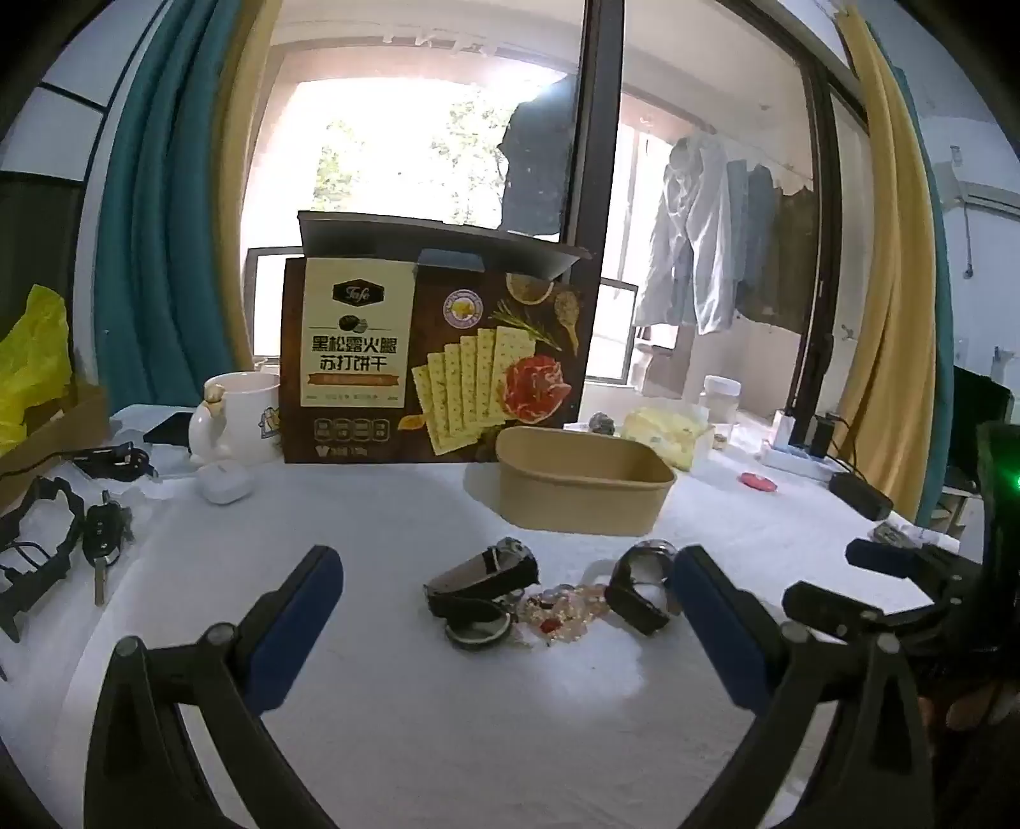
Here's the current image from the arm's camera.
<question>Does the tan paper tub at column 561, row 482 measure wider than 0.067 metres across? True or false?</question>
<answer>true</answer>
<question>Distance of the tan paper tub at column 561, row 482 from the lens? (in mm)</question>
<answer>306 millimetres</answer>
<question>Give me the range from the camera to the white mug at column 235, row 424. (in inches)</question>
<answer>12.8 inches</answer>
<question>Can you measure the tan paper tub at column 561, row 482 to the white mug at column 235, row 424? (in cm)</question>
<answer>31.9 centimetres</answer>
